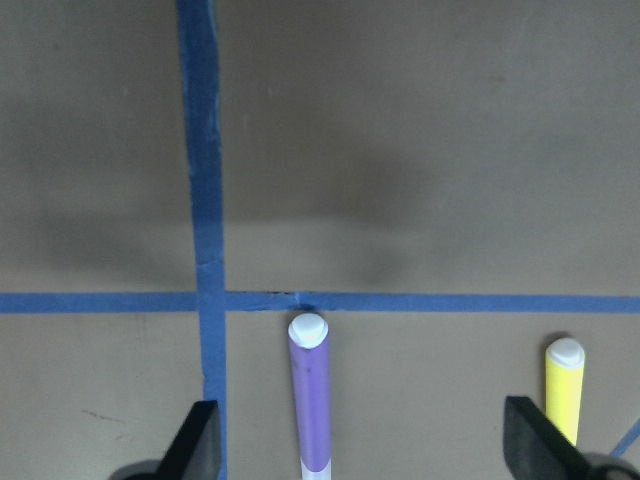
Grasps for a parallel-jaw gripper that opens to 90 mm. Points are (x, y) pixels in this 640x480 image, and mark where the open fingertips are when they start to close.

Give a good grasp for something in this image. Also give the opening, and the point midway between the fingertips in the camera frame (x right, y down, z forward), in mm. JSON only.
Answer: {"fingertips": [[523, 395], [596, 377]], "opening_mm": 38, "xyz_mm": [119, 74, 233]}

